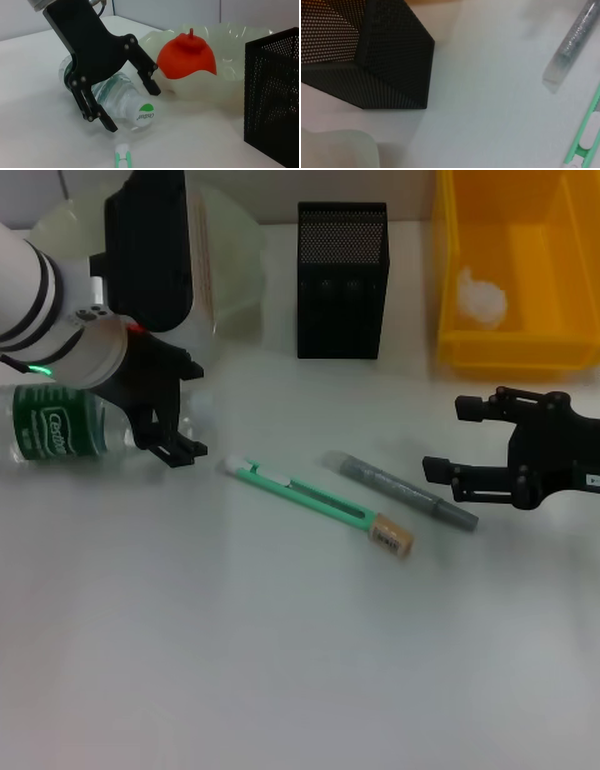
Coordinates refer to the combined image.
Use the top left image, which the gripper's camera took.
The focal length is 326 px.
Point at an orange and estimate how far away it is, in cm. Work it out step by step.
Pixel: (186, 58)
Opposite edges: (157, 56), (212, 50)
Span in pixels = √((212 - 157)² + (56 - 50)²) = 55 px
Actual span ≈ 7.6 cm
Depth = focal length × actual span / span in pixels = 326 × 7.6 / 55 = 45.0 cm
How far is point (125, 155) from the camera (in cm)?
32.3
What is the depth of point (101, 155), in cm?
34.6
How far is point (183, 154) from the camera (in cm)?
33.5
